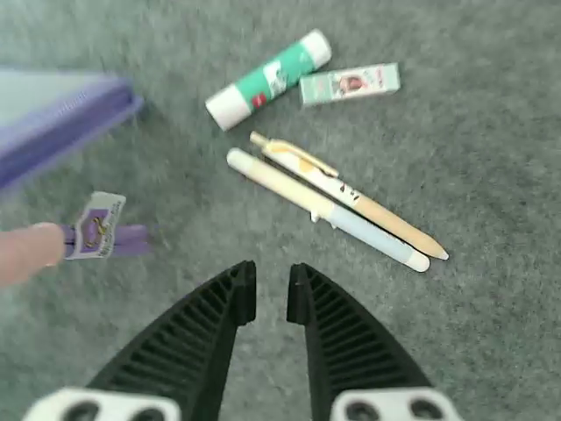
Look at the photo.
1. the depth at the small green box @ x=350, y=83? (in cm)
24.7
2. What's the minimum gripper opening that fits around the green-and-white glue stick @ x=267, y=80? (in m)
0.021
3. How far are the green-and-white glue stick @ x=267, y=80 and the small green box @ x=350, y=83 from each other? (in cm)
5.1
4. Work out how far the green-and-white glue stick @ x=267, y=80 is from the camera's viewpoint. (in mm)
242
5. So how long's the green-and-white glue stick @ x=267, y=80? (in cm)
8.6
